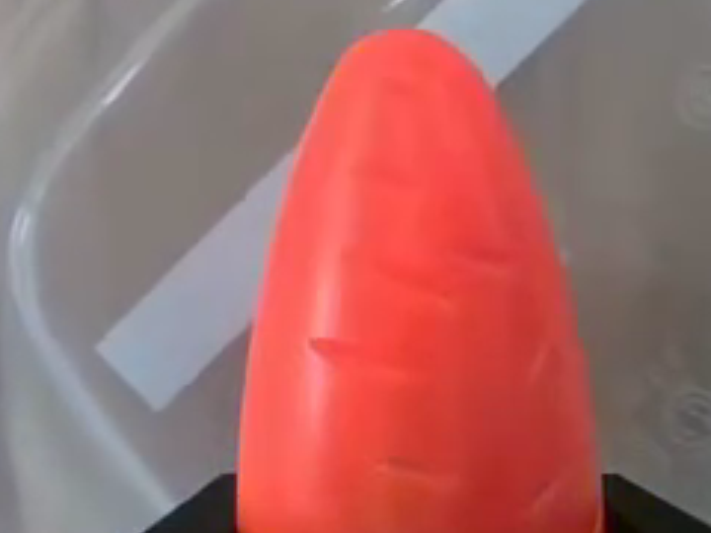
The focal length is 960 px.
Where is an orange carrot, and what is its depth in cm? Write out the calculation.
Pixel: (419, 410)
Endpoints: (241, 456), (593, 456)
Size in pixels = 593 - 241 = 352 px
Actual size: about 3.3 cm
Distance from the camera = focal length * actual size / size in pixels = 960 * 3.3 / 352 = 9.0 cm
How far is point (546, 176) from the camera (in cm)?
12.6
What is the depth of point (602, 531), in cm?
9.4
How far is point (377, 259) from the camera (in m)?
0.085
